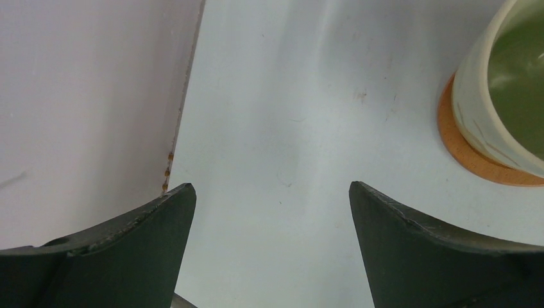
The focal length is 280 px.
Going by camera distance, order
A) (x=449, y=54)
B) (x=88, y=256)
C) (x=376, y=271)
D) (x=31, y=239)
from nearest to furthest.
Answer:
(x=88, y=256), (x=376, y=271), (x=449, y=54), (x=31, y=239)

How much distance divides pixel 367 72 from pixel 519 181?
117 millimetres

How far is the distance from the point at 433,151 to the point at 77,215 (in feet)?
1.050

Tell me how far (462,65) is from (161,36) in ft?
0.882

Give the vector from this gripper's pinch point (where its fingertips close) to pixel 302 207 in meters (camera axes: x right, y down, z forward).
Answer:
(0.025, 0.025, 0.079)

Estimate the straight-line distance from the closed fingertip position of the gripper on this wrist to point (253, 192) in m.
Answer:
0.101

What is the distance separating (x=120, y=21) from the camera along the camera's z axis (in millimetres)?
247

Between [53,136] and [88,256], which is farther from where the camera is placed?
[53,136]

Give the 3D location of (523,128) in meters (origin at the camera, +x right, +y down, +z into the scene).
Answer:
(0.147, -0.015, 0.161)

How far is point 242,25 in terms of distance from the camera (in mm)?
249

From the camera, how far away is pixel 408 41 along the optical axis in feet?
0.633

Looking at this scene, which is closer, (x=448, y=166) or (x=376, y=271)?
(x=376, y=271)

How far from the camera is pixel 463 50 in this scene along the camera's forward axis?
0.179 meters

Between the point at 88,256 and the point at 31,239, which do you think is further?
the point at 31,239

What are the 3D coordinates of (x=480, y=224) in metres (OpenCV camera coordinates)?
(0.134, 0.046, 0.177)

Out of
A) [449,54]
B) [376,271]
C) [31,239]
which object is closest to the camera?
[376,271]

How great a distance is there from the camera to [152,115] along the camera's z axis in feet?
0.993

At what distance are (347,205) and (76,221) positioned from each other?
261 millimetres

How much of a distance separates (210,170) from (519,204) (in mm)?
235

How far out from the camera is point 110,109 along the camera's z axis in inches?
10.32

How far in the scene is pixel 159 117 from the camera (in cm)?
31.1

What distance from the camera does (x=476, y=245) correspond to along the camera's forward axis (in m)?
0.063

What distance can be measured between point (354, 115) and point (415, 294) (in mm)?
148

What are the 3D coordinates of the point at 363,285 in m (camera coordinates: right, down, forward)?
(0.068, 0.100, 0.208)

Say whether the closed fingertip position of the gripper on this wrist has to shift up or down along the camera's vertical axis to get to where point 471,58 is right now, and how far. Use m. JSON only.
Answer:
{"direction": "up", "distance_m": 0.058}

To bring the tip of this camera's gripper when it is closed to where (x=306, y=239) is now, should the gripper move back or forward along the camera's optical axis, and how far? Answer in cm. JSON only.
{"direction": "forward", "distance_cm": 7.8}

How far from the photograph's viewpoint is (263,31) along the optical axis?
0.788 feet
